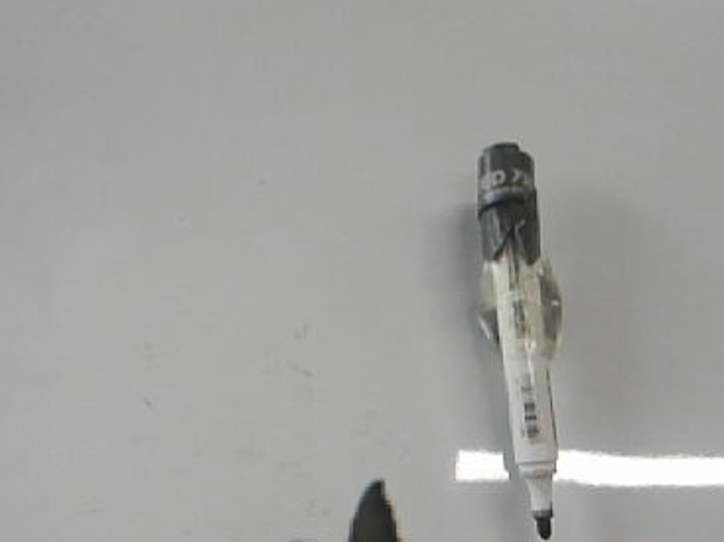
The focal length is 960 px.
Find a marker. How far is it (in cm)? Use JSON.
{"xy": [521, 310], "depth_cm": 32.9}
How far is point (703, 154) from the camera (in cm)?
36.0
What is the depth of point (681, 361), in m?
0.35
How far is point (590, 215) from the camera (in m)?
0.36
